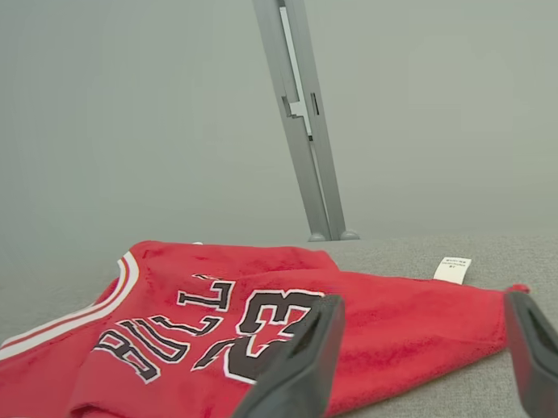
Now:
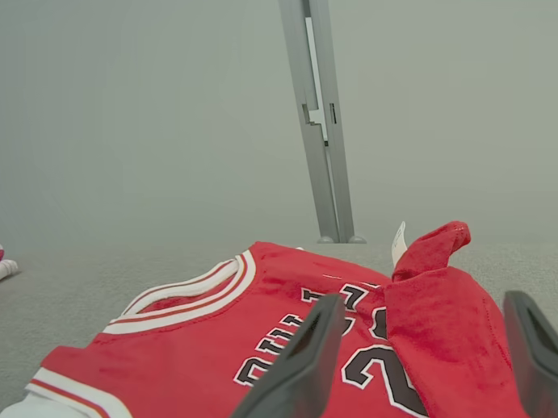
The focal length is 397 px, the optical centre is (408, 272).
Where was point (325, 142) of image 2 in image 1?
[309, 137]
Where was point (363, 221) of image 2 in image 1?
[354, 216]
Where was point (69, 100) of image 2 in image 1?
[39, 108]
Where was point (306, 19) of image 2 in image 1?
[280, 9]
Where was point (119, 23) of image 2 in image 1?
[84, 23]
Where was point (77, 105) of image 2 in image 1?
[48, 113]
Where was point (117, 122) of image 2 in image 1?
[91, 128]
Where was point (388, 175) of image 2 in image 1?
[377, 166]
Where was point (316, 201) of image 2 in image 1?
[304, 198]
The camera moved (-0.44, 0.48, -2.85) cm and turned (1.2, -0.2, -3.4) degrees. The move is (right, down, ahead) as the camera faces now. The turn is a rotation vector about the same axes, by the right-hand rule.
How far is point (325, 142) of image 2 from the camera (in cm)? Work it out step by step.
Same point in image 1: (309, 137)
Lens distortion: small
Without the rotation = (309, 137) rotated by (-1.2, 0.2, 3.4) degrees = (319, 141)
Disparity in x = 319 - 325 = -6 px, too small to triangulate
Estimated depth ≈ 75.3 cm
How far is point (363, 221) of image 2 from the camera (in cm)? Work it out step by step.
Same point in image 1: (354, 216)
Lens distortion: small
Without the rotation = (354, 216) rotated by (-1.2, 0.2, 3.4) degrees = (359, 221)
Disparity in x = 359 - 363 = -4 px, too small to triangulate
Estimated depth ≈ 81.9 cm
